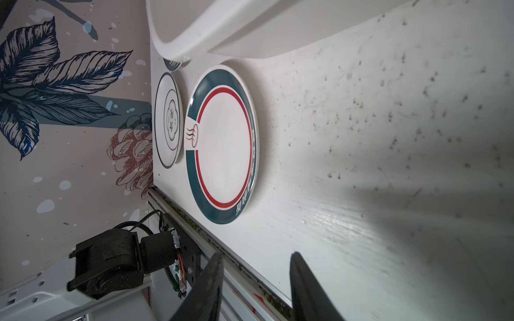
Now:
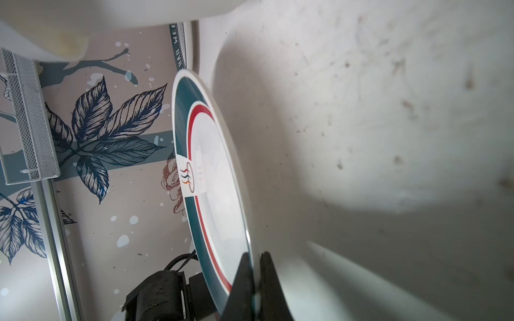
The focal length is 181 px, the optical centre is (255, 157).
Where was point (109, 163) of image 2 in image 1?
[43, 116]
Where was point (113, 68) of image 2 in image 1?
[69, 12]
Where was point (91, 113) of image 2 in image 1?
[28, 53]
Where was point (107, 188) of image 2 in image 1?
[35, 143]
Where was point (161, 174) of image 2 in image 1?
[109, 142]
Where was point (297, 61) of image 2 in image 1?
[280, 94]
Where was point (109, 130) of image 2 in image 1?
[50, 79]
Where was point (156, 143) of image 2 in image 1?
[108, 108]
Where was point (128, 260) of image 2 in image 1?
[49, 228]
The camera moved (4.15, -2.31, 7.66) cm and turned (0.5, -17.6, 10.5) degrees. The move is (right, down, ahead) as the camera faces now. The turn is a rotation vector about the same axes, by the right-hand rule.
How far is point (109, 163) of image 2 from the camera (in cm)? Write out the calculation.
Same point in image 1: (43, 116)
Lens distortion: small
Corrected for the turn = (43, 116) rotated by (-0.5, 17.6, -10.5) degrees = (140, 153)
Shift in x = 140 - 109 = 31 px
Pixels from centre = 140 - 255 = -115 px
Depth = (focal length * move right - pixels from centre * move ahead) / shift = (181 * 4.15 - (-115) * 7.66) / 31 = (751.15 - (-880.9)) / 31 = 1632.05 / 31 = 52.6 cm
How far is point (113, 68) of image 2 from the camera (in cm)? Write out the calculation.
Same point in image 1: (69, 12)
Lens distortion: small, but non-square pixels can throw off triangulation
Depth by eye: about 52.8 cm
